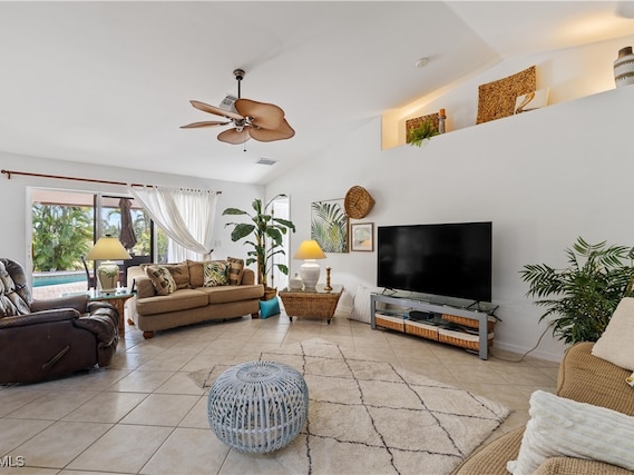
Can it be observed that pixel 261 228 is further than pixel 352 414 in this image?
Yes

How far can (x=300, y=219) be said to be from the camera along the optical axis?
231 inches

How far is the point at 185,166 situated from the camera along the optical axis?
5230 millimetres

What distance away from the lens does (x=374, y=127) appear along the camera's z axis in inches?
186

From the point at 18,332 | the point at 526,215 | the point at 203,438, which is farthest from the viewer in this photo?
the point at 526,215

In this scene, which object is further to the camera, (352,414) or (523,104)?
(523,104)

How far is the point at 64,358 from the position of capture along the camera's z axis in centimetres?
258

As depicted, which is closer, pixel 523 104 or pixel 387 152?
pixel 523 104

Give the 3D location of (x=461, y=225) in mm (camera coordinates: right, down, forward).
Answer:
(1586, -135, 3461)

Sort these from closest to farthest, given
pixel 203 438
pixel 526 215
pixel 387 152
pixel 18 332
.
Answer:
pixel 203 438 → pixel 18 332 → pixel 526 215 → pixel 387 152

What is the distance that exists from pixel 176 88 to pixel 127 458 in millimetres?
3198

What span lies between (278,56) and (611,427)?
3248mm

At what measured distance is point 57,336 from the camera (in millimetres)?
2546

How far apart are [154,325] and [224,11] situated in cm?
341

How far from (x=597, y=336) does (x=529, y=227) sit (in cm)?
123

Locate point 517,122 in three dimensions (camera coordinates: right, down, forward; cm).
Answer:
(214, -123, 340)

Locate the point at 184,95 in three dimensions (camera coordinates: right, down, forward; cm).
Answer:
(-145, -155, 329)

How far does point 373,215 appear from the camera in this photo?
475 centimetres

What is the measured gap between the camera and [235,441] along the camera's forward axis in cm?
168

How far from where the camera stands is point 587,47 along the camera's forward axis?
318 centimetres

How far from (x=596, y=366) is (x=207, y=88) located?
3.87 meters

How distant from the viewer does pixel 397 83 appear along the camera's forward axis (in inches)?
148

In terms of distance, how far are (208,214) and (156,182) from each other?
3.46ft
